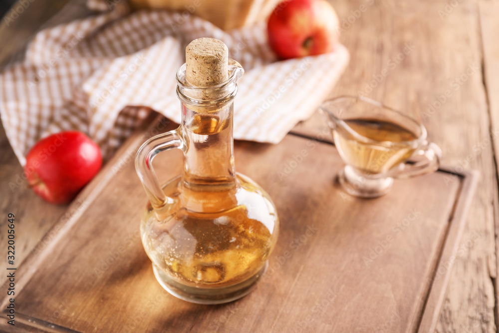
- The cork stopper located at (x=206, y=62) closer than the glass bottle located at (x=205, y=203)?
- Yes.
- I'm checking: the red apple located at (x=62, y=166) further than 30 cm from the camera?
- Yes.
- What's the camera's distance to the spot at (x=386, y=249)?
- The depth is 55.4 cm.
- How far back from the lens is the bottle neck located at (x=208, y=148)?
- I'd say 45.0 cm.
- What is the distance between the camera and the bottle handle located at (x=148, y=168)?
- Somewhere near 46.3 cm.
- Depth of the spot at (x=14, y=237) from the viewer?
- Maybe 59.6 cm.
